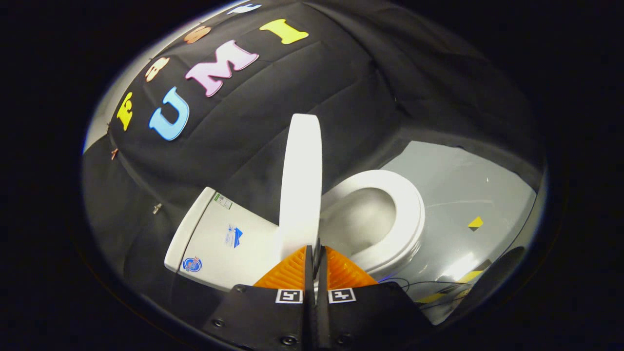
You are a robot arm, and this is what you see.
Pick the nearer of the tank near x=219, y=239 and the black cloth wall near x=341, y=87. the tank
distance camera the point at x=447, y=207 0.427m
the depth at the point at x=284, y=97? 0.661m
What's the z-distance of the point at x=182, y=168 from the camera? 0.716m
